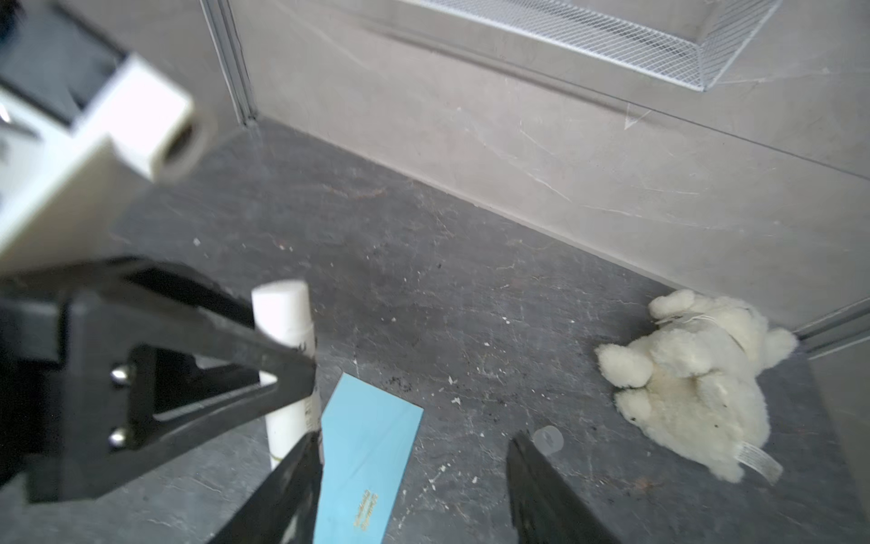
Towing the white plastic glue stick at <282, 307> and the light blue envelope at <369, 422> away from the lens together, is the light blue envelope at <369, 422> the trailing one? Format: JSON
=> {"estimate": "no"}
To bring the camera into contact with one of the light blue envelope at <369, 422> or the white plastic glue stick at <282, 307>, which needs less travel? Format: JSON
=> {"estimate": "the white plastic glue stick"}
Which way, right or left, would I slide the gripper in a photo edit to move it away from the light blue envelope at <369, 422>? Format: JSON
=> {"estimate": "right"}
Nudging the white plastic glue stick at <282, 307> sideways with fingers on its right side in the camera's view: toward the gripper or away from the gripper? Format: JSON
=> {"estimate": "away from the gripper"}
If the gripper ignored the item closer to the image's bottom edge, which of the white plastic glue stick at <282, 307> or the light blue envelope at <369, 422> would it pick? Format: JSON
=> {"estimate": "the white plastic glue stick"}
